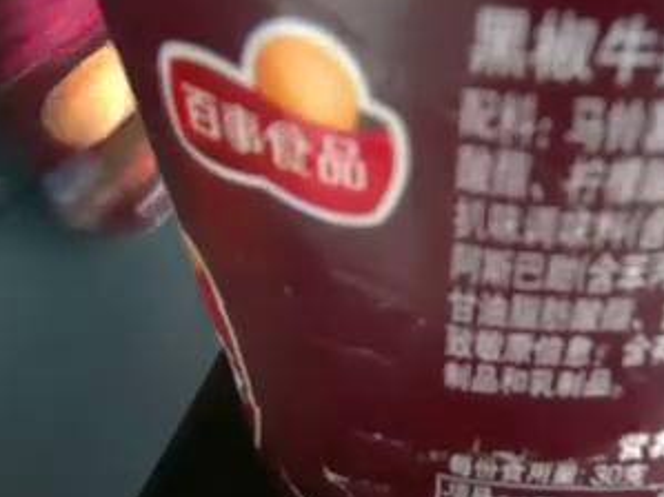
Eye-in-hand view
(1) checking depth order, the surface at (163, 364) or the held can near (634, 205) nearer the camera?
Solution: The held can near (634, 205).
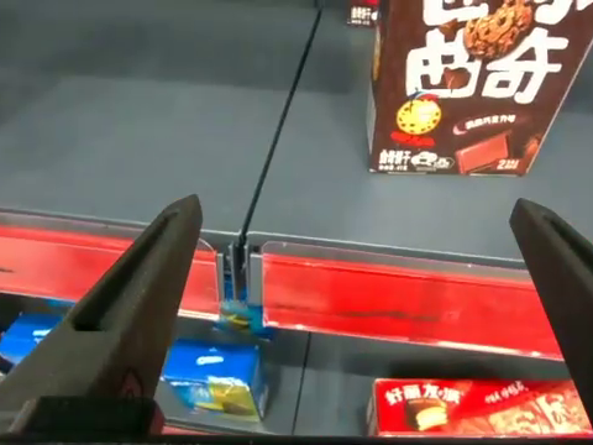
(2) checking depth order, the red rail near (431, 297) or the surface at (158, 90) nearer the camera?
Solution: The red rail near (431, 297).
